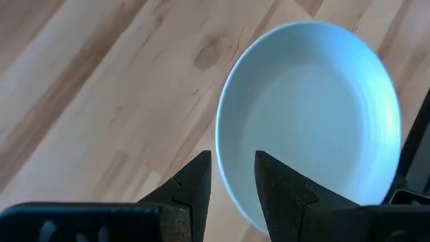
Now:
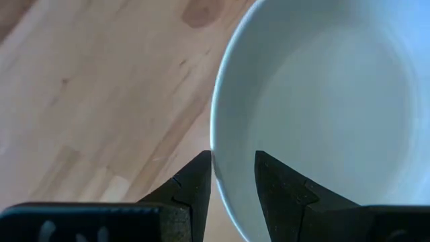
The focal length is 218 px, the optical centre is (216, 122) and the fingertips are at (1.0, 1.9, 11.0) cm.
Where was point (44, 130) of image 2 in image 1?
[105, 140]
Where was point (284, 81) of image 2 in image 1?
[265, 103]
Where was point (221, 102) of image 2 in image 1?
[223, 118]
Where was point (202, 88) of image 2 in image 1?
[208, 110]
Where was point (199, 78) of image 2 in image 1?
[206, 104]
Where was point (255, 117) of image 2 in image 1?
[246, 130]
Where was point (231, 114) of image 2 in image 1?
[229, 128]
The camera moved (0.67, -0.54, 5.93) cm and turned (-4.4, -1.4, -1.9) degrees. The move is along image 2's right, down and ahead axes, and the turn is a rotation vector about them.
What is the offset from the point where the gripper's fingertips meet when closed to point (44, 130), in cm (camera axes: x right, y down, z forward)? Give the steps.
In image 1: (105, 140)
Lens distortion: small
Corrected for the turn = (105, 140) rotated by (4.4, 1.4, 1.9) degrees = (112, 120)
Parallax in x = 112 - 44 = 68 px
Pixels from centre = 112 - 216 = -104 px
Depth = (focal length * move right - pixels from centre * move ahead) / parallax = (218 * 0.67 - (-104) * 5.93) / 68 = (146.06 - (-616.72)) / 68 = 762.78 / 68 = 11.2 cm
Right of the camera = (x - centre x) * depth / focal length = (44 - 216) * 11.2 / 218 = -8.8 cm
Down from the camera = (y - centre y) * depth / focal length = (130 - 122) * 11.2 / 218 = 0.4 cm
Offset = (right, down, depth) - fingertips = (-8.8, 0.4, 11.2) - (1.0, 1.9, 11.0) = (-9.8, -1.5, 0.2) cm
Between the fingers? no
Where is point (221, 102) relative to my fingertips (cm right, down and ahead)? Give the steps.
In image 1: (223, 118)
Lens distortion: small
Corrected for the turn = (223, 118) rotated by (4.4, 1.4, 1.9) degrees = (229, 102)
Parallax in x = 229 - 221 = 8 px, too small to triangulate
Estimated depth ≈ 11.2 cm
Right of the camera = (x - centre x) * depth / focal length = (221 - 216) * 11.2 / 218 = 0.3 cm
Down from the camera = (y - centre y) * depth / focal length = (102 - 122) * 11.2 / 218 = -1.0 cm
Offset = (right, down, depth) - fingertips = (0.3, -1.0, 11.2) - (1.0, 1.9, 11.0) = (-0.7, -2.9, 0.2) cm
Between the fingers? no
